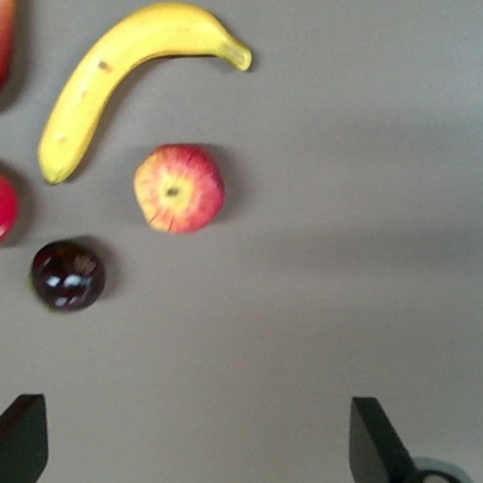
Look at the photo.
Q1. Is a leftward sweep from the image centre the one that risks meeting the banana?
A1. yes

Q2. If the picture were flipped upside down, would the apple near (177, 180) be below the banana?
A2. no

